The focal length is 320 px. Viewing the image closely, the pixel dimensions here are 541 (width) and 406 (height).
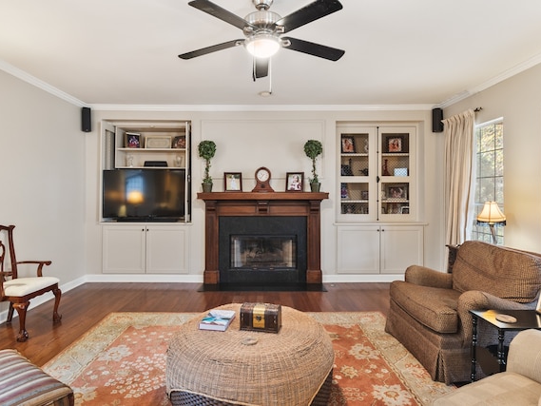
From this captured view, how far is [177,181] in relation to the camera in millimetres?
4713

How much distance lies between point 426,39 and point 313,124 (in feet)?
6.93

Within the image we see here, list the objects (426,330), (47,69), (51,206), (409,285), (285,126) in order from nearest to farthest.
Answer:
(426,330) → (409,285) → (47,69) → (51,206) → (285,126)

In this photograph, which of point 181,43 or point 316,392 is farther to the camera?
point 181,43

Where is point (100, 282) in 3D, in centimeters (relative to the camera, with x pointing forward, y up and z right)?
(465, -118, -251)

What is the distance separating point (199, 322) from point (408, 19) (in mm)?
2692

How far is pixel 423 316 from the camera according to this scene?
227cm

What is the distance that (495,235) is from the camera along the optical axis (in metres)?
3.52

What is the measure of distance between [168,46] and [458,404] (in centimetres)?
320

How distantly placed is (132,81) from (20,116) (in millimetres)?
1243

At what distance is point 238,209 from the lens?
180 inches

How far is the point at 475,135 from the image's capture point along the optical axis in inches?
156

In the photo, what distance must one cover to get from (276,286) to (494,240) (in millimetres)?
2656

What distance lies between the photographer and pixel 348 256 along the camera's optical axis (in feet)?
15.5

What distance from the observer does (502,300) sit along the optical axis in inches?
83.8

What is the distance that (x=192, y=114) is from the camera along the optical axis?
4.69 m

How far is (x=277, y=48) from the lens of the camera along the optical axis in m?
2.08

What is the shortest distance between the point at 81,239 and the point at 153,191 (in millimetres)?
1245

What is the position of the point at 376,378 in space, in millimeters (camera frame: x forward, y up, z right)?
(2185, -1217, 737)

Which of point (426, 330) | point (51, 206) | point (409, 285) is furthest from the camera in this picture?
point (51, 206)

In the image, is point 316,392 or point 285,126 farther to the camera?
point 285,126

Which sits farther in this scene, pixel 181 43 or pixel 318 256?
pixel 318 256

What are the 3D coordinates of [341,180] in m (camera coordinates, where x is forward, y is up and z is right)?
(4.84, 0.35, 1.09)
